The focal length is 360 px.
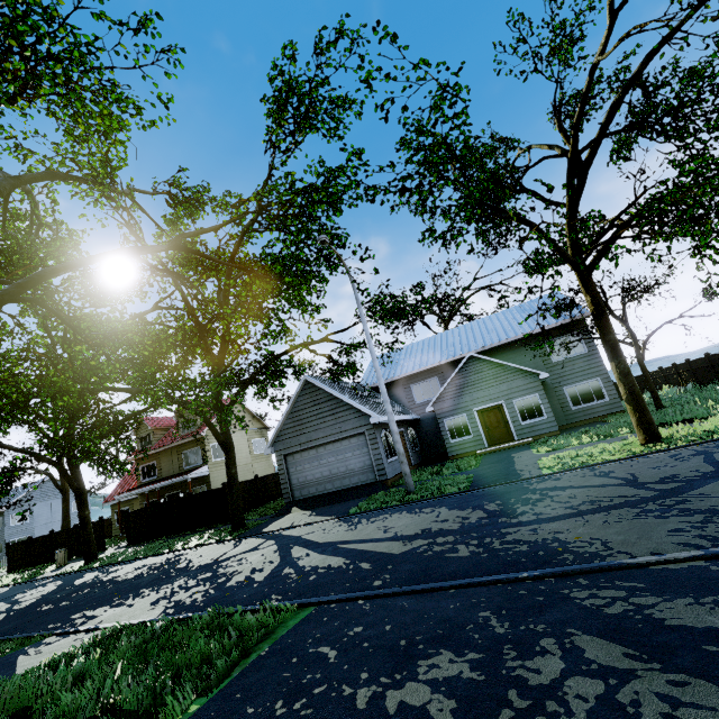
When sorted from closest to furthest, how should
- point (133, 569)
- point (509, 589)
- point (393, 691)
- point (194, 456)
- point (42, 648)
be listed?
1. point (393, 691)
2. point (509, 589)
3. point (42, 648)
4. point (133, 569)
5. point (194, 456)

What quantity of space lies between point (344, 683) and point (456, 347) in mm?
23455

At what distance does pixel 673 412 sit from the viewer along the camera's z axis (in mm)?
14578

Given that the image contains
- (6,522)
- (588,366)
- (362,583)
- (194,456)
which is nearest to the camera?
(362,583)

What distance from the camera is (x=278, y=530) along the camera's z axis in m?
14.1

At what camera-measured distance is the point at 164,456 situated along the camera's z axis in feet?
97.8

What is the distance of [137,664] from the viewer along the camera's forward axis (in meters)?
4.87

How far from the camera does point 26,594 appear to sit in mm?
14852

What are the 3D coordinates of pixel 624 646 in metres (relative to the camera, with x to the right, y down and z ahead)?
(2.09, 2.27, 2.84)

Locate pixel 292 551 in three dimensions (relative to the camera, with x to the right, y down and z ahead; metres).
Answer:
(-1.81, 5.17, 9.71)

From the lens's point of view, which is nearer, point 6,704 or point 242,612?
point 6,704

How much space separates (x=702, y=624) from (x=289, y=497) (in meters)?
18.2

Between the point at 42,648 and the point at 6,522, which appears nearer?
the point at 42,648

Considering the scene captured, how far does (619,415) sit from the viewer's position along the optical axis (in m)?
19.7

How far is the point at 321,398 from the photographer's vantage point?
1912 centimetres

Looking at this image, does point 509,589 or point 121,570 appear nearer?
point 509,589

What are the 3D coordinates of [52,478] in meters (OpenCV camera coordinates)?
(-27.00, 10.42, 31.59)

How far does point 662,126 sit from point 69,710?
17.3 metres

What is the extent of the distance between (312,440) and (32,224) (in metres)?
16.6

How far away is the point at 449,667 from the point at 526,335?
251 inches

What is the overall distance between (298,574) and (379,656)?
4376mm

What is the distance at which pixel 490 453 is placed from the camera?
62.1 ft

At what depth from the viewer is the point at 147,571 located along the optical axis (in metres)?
12.7
